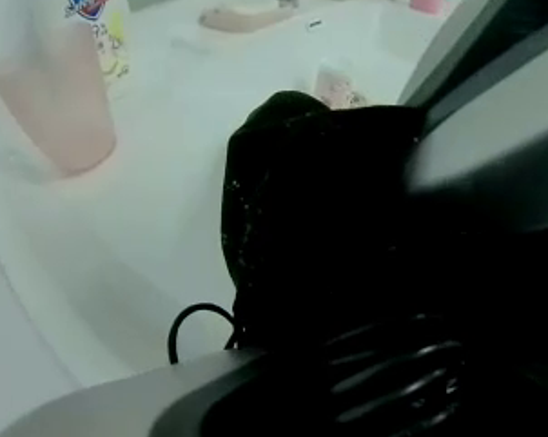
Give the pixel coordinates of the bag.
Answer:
(316,194)

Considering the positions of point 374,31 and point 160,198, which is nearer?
point 160,198

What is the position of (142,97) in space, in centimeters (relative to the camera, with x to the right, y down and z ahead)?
(-14.5, -12.2, 28.9)

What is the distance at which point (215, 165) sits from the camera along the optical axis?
0.748 feet

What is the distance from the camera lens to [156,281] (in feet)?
0.55

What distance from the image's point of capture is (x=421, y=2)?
521mm

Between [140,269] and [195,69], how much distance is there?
0.819ft

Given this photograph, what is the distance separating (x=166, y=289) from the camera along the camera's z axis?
16.4 centimetres

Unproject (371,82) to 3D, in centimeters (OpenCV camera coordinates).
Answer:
(19.3, -30.2, 53.8)

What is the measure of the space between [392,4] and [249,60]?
0.50m

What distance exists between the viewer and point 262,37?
14.25 inches

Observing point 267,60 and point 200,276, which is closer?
point 200,276

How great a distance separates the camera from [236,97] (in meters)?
0.29

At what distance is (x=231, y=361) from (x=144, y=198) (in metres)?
0.15

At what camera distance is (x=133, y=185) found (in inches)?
8.53

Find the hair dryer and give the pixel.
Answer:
(391, 392)

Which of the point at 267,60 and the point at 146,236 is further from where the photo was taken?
the point at 267,60

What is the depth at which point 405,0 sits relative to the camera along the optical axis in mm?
581

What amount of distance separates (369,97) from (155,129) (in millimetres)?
428
